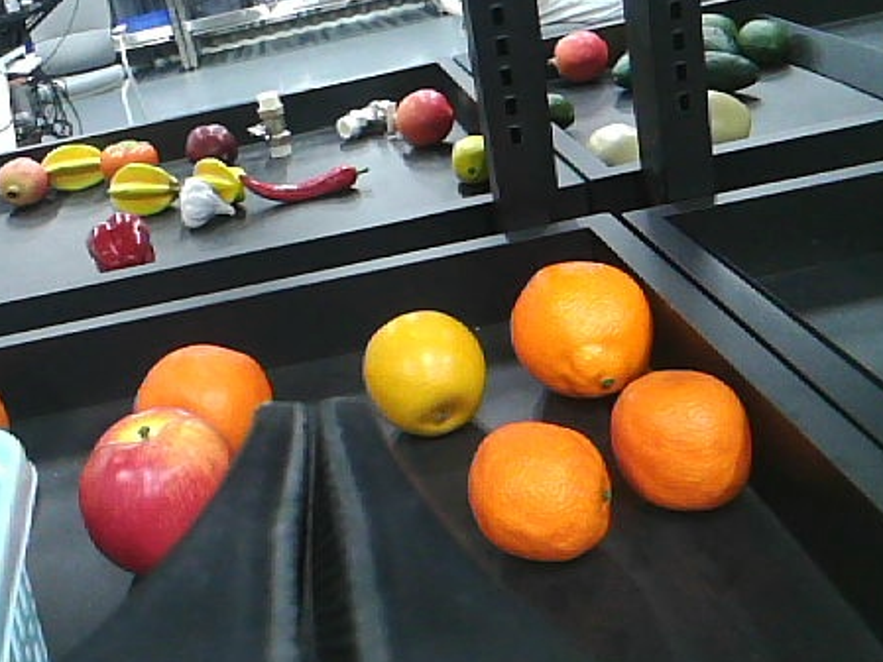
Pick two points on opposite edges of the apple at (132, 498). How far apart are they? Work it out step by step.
Physical span ≈ 9.2 cm
Opposite edges: (98, 546), (193, 416)
Span in pixels = sqrt((193 - 98)^2 + (546 - 416)^2) = 161 px
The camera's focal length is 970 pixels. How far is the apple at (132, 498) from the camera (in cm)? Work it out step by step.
Depth = focal length * physical span / span in pixels = 970 * 9.2 / 161 = 55.4 cm
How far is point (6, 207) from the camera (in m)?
1.554
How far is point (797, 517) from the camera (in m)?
0.515
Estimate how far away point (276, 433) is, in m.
0.107
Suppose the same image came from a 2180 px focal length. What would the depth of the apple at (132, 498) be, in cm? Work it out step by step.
Depth = focal length * physical span / span in pixels = 2180 * 9.2 / 161 = 124.6 cm
